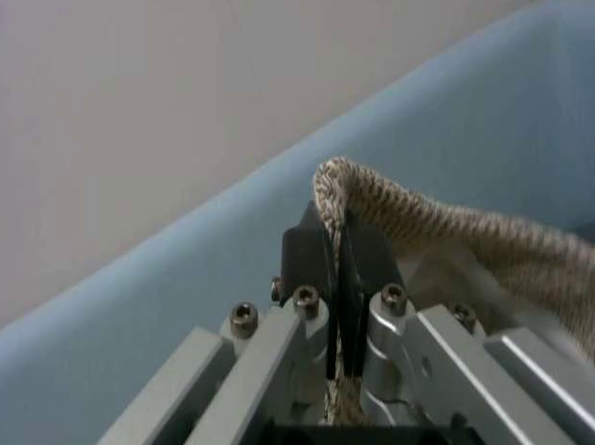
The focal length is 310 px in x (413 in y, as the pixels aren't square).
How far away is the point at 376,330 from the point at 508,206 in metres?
0.518

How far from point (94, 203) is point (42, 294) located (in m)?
0.144

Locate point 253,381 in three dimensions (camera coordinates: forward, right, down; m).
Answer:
(0.065, -0.009, 0.025)

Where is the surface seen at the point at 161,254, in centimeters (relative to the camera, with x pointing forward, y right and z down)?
(40.5, -17.8, 3.1)

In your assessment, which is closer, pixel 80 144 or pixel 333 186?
pixel 333 186

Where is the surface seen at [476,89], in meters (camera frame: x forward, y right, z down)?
(0.462, 0.267, -0.149)

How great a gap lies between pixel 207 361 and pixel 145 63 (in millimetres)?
565

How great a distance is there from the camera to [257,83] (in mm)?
583

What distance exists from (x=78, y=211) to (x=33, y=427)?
26.4 cm

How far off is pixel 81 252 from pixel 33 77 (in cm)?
22.1

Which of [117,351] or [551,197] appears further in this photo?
[551,197]

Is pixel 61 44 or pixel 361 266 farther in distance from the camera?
pixel 61 44

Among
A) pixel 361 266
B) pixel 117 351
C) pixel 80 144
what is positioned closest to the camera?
pixel 361 266

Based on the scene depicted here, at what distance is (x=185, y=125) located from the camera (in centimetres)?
55.7

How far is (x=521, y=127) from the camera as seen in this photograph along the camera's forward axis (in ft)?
1.608

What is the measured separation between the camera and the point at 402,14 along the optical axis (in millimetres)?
643

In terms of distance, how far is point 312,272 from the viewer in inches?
4.02

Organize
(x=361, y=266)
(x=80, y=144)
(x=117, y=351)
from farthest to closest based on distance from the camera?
1. (x=80, y=144)
2. (x=117, y=351)
3. (x=361, y=266)

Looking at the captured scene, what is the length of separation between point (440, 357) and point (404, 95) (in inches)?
17.07

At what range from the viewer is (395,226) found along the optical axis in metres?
0.145

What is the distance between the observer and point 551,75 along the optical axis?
49.8cm

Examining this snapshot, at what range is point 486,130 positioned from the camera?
1.548 feet

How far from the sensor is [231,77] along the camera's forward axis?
0.569 meters
